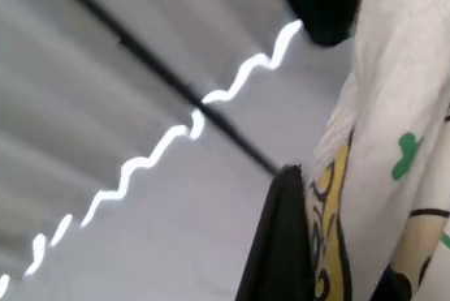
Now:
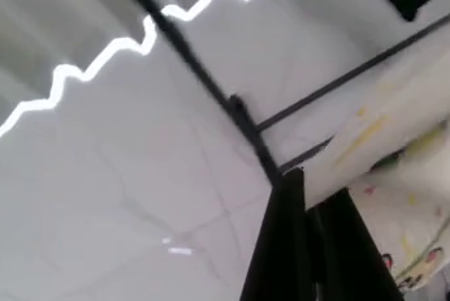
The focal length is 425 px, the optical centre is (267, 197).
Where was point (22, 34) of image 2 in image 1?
[93, 143]
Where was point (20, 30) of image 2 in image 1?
[91, 140]
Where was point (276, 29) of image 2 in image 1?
[310, 89]
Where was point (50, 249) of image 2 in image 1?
out of view
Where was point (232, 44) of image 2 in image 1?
[272, 112]
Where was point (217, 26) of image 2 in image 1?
[257, 99]
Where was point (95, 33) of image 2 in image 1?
[154, 124]
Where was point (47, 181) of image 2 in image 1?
[129, 267]
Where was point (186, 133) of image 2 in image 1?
[245, 200]
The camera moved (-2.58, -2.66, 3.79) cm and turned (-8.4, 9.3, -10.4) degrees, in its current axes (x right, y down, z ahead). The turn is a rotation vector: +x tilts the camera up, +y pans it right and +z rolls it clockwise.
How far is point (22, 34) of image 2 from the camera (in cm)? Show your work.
In image 1: (93, 143)
Lens distortion: small
Without the rotation = (93, 143) rotated by (8.4, -9.3, 10.4) degrees = (18, 29)
Disparity in y = 29 − 34 = -5 px, too small to triangulate
Depth by eye ≈ 135.5 cm
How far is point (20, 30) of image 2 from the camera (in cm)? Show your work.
In image 1: (91, 140)
Lens distortion: too large to triangulate
Depth by eye ≈ 133.9 cm
